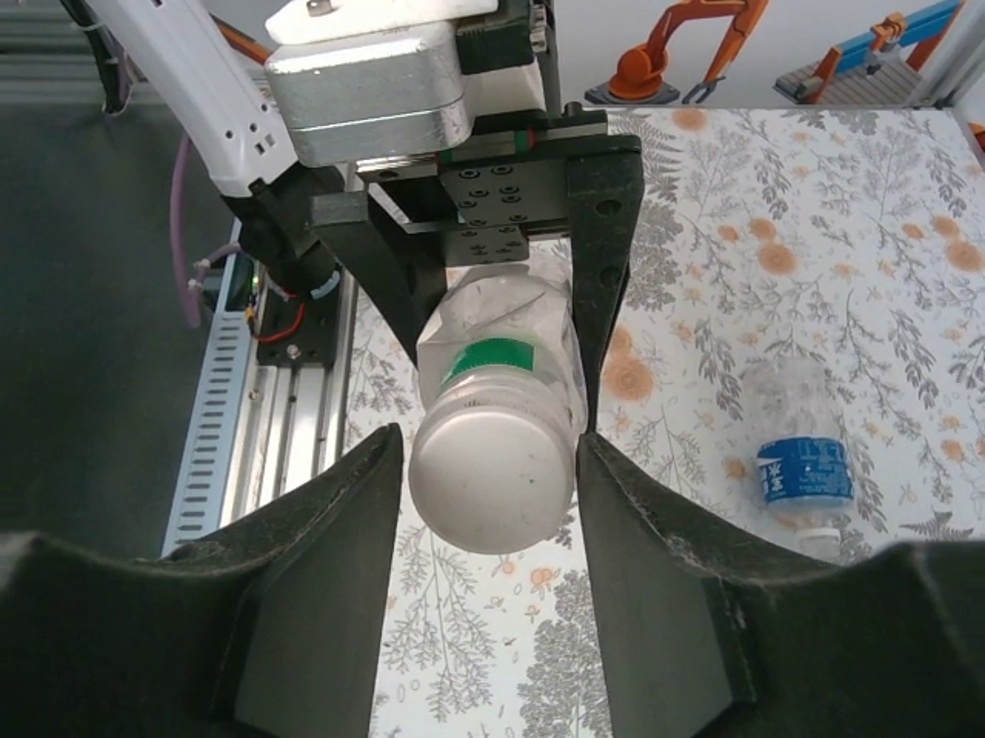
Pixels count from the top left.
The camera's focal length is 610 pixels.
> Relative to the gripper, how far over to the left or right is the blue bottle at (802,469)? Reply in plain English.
About 234 millimeters to the right, I think.
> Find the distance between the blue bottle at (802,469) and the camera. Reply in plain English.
Somewhere near 456 millimeters.
